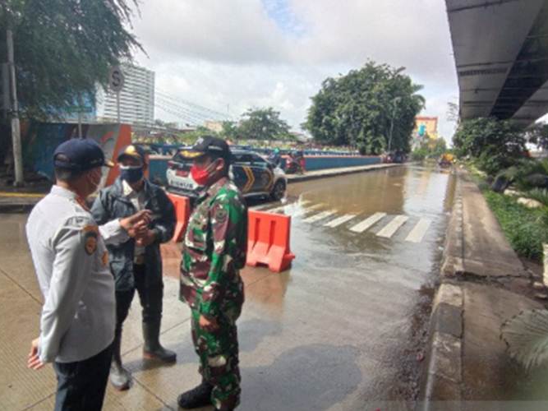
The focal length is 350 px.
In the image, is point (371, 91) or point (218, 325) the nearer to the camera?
point (218, 325)

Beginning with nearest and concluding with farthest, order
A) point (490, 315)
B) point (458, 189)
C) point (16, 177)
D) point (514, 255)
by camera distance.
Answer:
point (490, 315)
point (514, 255)
point (16, 177)
point (458, 189)

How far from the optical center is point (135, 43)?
41.4ft

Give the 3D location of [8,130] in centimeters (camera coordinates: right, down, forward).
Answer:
(-877, -248, 1127)

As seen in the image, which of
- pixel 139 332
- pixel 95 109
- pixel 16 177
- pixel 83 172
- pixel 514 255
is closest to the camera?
pixel 83 172

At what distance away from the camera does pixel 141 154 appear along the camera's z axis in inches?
106

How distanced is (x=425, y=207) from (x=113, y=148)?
10.3m

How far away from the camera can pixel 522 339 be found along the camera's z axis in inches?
105

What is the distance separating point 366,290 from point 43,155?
10743mm

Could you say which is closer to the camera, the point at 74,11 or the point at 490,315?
the point at 490,315

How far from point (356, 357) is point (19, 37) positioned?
11794 millimetres

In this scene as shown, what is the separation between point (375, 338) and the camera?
142 inches

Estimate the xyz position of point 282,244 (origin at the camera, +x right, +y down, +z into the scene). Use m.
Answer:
(0.12, 0.59, 5.35)

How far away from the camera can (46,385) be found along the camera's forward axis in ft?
8.08

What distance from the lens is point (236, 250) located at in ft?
6.54

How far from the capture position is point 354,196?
14.3 m

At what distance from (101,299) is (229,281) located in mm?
700

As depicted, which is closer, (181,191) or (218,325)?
(218,325)

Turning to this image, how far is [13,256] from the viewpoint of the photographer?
192 inches

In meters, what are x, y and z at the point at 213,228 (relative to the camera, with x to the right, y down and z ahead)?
(-0.35, 0.13, 1.99)

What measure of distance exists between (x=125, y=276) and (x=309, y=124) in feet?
149

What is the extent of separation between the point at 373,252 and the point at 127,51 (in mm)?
11061

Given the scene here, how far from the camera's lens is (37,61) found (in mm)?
9909
